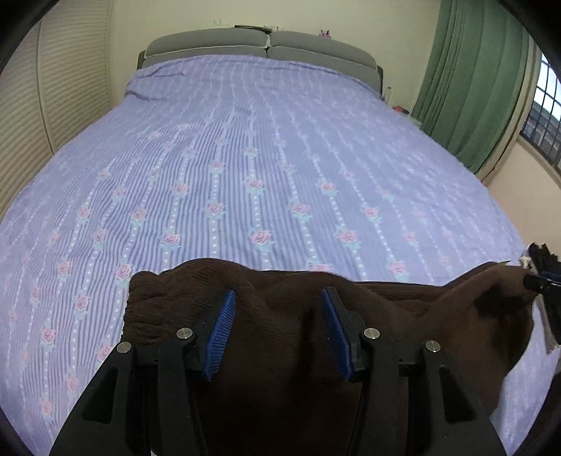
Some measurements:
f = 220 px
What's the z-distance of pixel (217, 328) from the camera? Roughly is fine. 8 centimeters
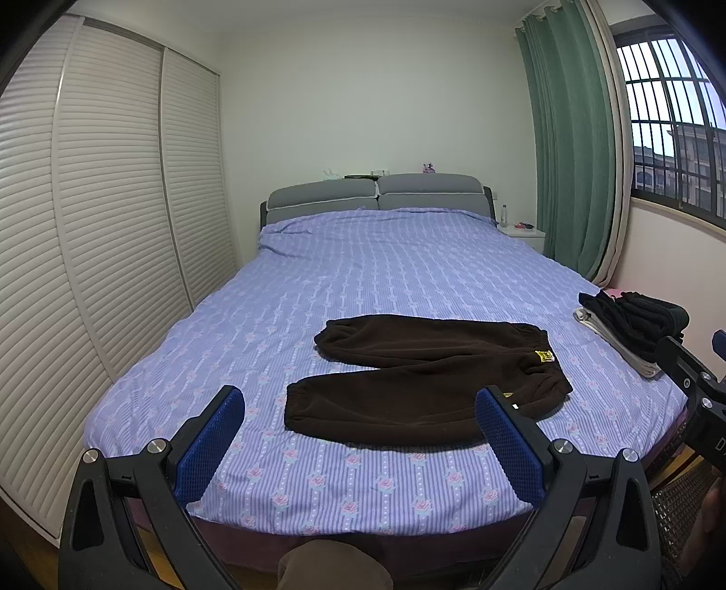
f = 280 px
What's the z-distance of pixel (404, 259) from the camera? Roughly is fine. 120 centimeters
